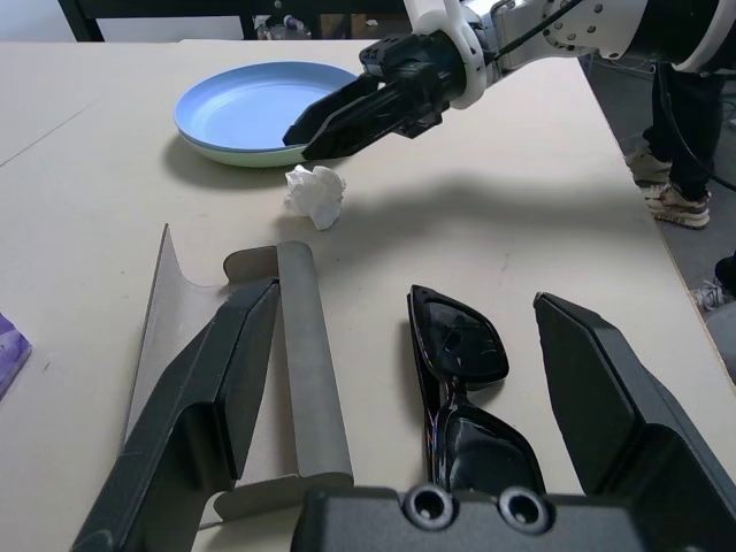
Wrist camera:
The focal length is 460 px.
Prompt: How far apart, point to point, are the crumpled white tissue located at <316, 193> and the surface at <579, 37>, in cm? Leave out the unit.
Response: 21.0

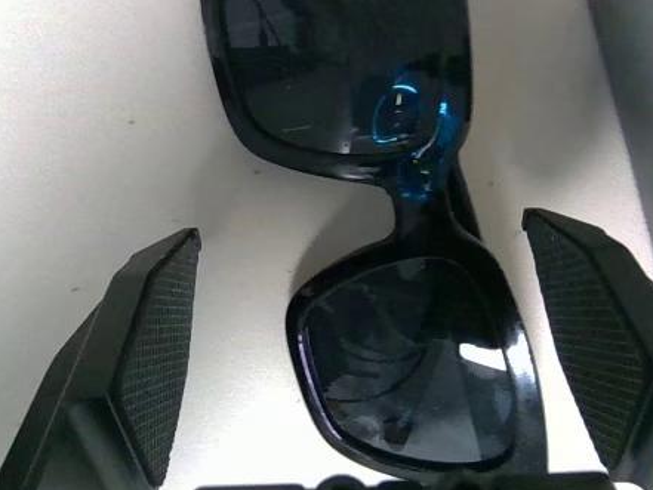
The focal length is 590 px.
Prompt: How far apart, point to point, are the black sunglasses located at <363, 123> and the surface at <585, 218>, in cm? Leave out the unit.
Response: 6.3

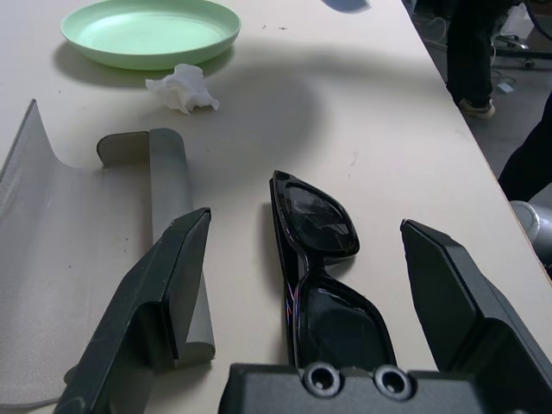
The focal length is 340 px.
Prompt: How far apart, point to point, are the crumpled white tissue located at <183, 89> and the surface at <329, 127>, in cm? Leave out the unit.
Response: 12.8

